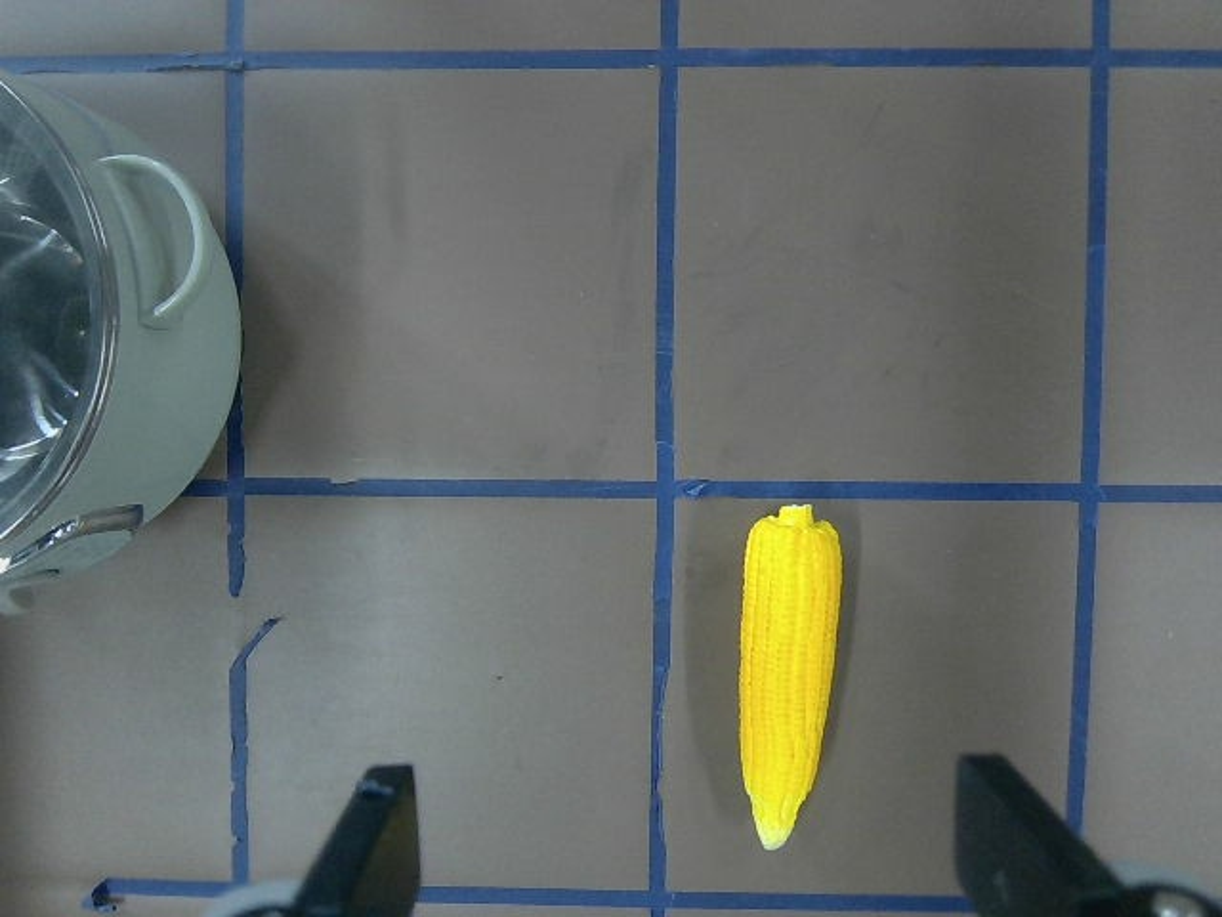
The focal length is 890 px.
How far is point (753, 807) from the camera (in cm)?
48.6
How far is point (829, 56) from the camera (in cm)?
48.4
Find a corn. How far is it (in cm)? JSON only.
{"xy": [791, 568], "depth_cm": 45.6}
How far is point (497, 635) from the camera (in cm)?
50.6
